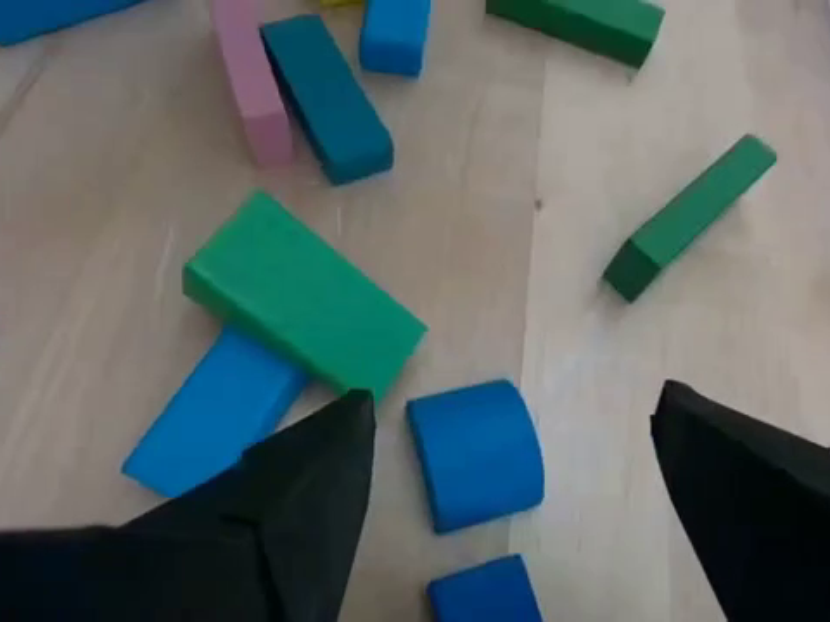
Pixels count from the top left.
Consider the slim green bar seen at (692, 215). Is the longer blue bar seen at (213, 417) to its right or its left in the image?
Left.
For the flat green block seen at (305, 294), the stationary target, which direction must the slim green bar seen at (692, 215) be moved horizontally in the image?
Left.
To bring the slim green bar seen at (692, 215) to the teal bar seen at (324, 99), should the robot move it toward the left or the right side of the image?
Left.
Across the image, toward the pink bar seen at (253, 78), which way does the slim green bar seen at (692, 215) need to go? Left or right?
Left.
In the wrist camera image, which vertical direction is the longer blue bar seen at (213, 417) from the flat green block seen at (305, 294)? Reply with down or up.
Down.
